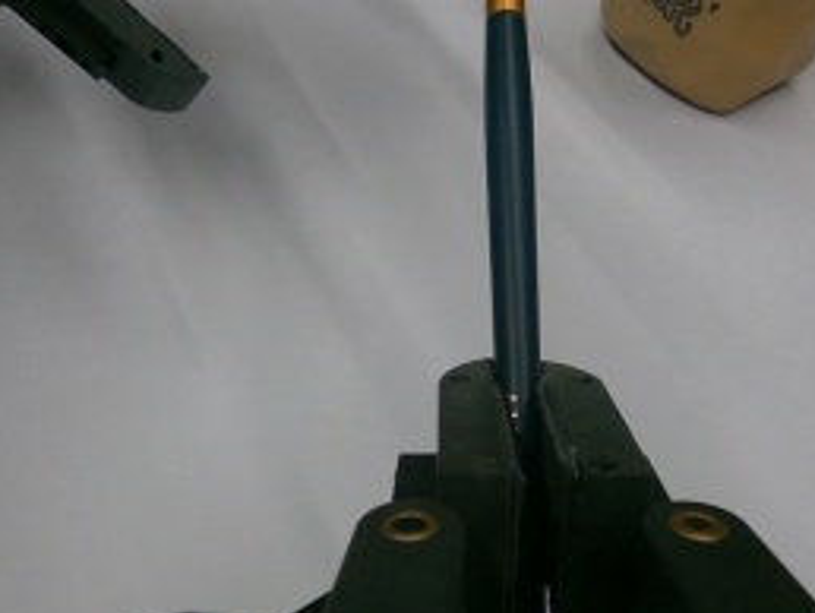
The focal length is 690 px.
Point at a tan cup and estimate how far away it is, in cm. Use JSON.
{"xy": [721, 48], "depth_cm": 23.9}
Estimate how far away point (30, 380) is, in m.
0.190
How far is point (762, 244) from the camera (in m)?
0.227
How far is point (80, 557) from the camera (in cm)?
16.5
